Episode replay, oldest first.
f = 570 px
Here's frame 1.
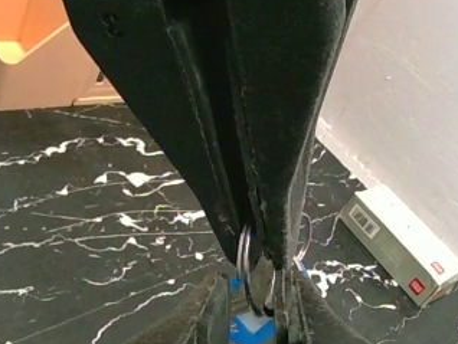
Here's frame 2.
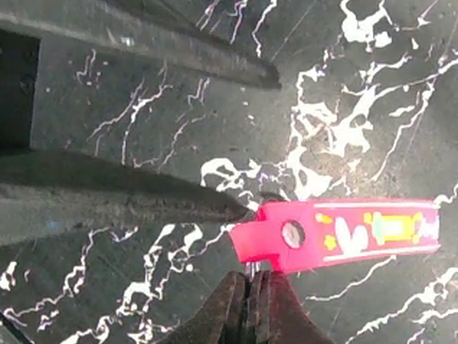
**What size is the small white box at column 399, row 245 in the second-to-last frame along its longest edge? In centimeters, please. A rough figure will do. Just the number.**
12

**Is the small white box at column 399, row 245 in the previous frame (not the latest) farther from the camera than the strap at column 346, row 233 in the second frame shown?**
yes

